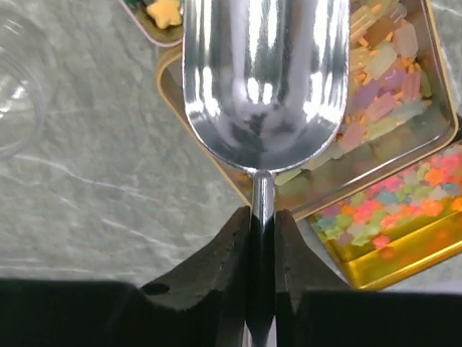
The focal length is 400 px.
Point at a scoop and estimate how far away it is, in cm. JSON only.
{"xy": [265, 54], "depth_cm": 11.0}
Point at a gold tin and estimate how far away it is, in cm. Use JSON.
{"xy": [426, 133], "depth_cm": 36.1}
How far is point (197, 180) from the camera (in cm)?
40.2
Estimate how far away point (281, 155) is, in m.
0.117
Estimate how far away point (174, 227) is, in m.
0.440
